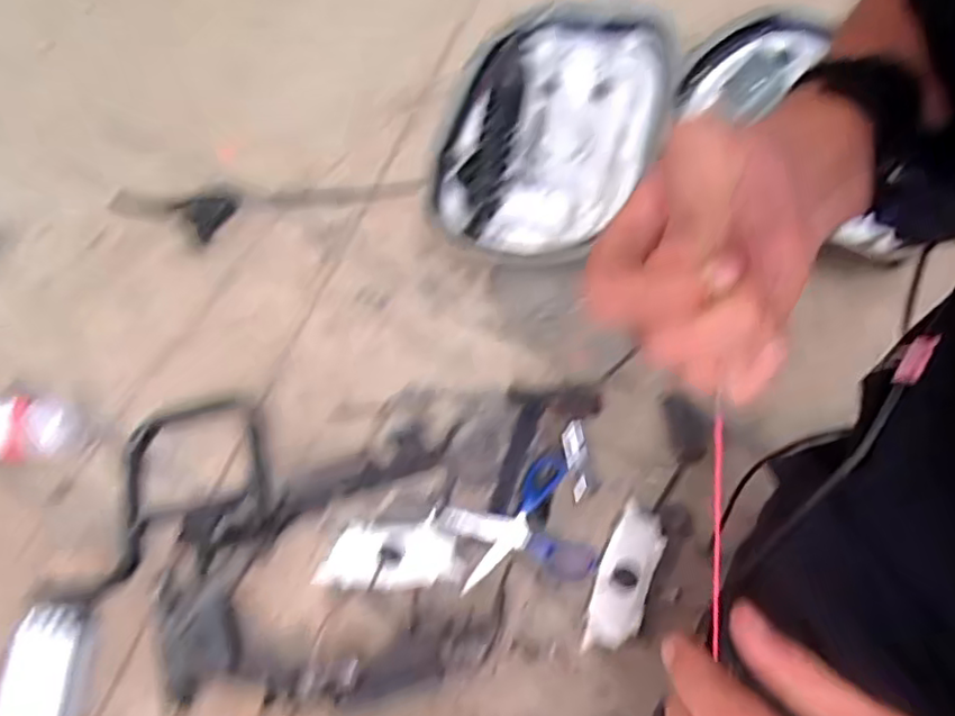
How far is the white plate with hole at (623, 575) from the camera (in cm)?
74.7
